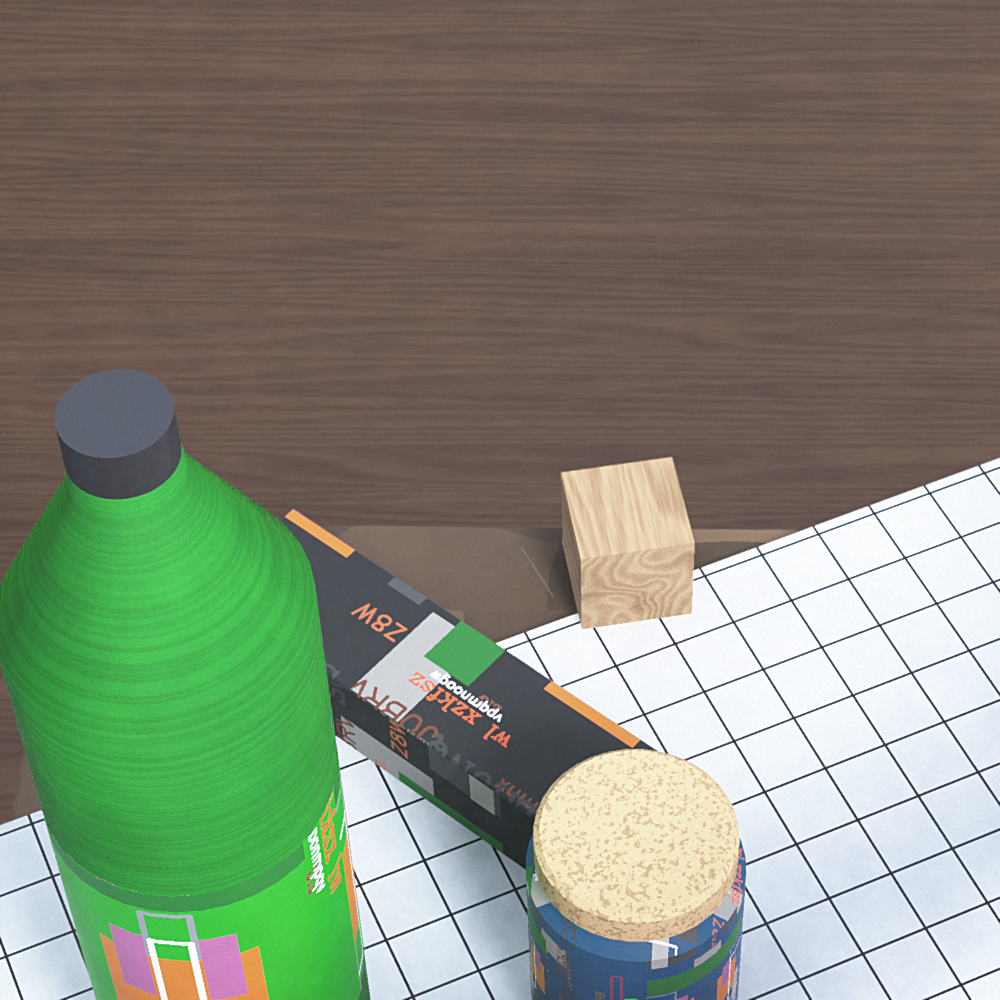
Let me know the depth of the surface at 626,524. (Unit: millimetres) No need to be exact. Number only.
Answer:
1004
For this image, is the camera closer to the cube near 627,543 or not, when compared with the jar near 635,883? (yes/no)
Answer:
no
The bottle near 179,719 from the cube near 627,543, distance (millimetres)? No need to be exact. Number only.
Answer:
315
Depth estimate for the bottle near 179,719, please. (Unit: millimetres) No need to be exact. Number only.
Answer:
715
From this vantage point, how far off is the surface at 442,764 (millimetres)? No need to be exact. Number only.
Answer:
950
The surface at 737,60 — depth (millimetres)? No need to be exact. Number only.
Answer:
2532
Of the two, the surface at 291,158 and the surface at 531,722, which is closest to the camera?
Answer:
surface at 531,722
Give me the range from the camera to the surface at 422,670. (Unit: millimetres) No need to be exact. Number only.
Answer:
969
